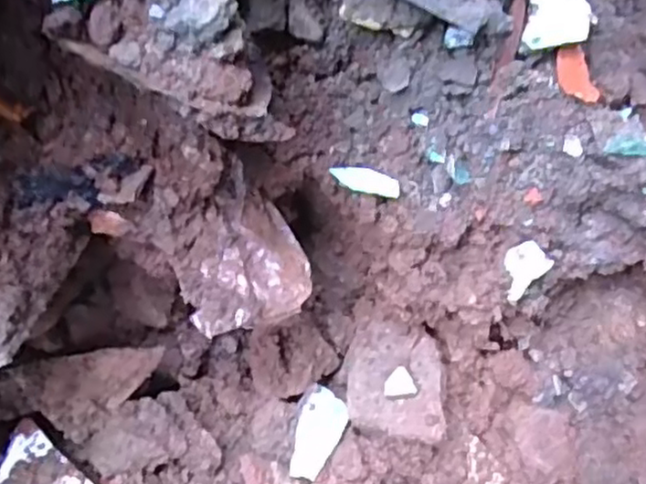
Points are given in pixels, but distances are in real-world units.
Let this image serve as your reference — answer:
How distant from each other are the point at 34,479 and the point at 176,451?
7.7cm

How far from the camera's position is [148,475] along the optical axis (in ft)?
1.404

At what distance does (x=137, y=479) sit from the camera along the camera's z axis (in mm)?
422

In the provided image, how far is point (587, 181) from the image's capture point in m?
0.404

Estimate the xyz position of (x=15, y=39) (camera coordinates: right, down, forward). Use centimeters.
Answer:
(-13.8, -9.1, 33.4)

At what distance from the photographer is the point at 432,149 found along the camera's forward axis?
1.310ft

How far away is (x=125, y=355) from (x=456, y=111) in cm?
24.0

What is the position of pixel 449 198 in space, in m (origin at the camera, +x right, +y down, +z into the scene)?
(0.072, -0.025, 0.401)

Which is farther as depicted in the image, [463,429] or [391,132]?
[463,429]

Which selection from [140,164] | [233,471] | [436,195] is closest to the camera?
[140,164]

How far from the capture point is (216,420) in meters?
0.458

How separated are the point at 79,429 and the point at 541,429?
281 mm

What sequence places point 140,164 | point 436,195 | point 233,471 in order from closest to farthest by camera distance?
point 140,164 < point 436,195 < point 233,471

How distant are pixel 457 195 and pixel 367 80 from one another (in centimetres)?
8.4

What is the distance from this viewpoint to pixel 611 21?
40.1 cm

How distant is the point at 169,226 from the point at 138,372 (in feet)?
0.365

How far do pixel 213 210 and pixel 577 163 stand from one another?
0.686 feet

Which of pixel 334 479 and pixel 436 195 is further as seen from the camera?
pixel 334 479

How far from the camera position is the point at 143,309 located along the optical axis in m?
0.452

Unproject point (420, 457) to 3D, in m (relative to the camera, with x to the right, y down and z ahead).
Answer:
(0.063, 0.138, 0.449)

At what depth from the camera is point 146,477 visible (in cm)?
42.7

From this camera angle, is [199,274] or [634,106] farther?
[634,106]

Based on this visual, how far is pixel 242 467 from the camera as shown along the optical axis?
44.8 cm
